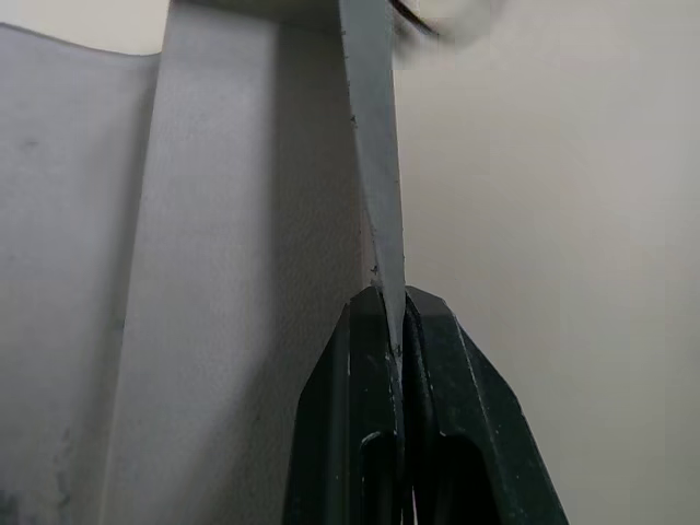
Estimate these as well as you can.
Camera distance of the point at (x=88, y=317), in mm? Around 102 millimetres
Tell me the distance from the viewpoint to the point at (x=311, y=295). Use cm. Around 10.3 centimetres
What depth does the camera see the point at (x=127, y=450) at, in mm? Around 84 millimetres
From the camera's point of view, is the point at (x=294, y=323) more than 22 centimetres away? No
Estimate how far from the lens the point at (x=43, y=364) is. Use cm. Around 9.7 centimetres
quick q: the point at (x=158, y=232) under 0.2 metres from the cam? Yes
